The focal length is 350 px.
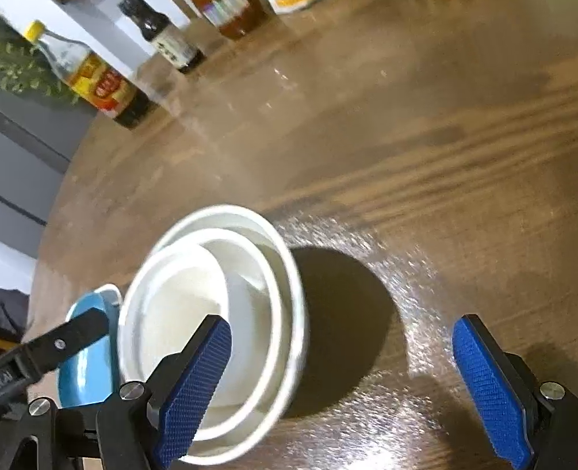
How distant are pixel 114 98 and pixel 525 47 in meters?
0.51

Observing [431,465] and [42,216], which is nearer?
[431,465]

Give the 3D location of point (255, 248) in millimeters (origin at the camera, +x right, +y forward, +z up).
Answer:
(-17, 174, -7)

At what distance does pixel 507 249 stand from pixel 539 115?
9.2cm

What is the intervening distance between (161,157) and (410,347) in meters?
0.35

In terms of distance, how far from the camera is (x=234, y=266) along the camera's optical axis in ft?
0.61

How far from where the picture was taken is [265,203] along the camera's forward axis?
265 mm

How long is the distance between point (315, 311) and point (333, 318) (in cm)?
1.4

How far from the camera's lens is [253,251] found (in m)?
0.17

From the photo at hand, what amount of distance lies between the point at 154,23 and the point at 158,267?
38.1cm

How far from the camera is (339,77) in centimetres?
28.0

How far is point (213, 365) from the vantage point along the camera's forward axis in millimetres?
106

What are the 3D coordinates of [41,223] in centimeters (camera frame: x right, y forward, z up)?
(-120.4, 140.4, 4.3)

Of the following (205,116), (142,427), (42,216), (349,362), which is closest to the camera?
(142,427)

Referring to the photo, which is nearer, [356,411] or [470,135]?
[356,411]

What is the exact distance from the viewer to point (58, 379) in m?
0.30

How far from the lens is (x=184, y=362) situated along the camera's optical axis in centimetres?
9.3

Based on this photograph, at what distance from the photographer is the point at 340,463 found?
0.16 metres

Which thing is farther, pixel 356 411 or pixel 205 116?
pixel 205 116

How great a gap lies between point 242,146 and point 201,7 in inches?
9.33

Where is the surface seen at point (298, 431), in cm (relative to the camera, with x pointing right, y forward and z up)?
(0.2, 18.2, -11.3)

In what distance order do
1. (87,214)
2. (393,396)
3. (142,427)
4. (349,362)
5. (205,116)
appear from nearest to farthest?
(142,427) → (393,396) → (349,362) → (205,116) → (87,214)

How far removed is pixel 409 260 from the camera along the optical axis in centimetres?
18.6
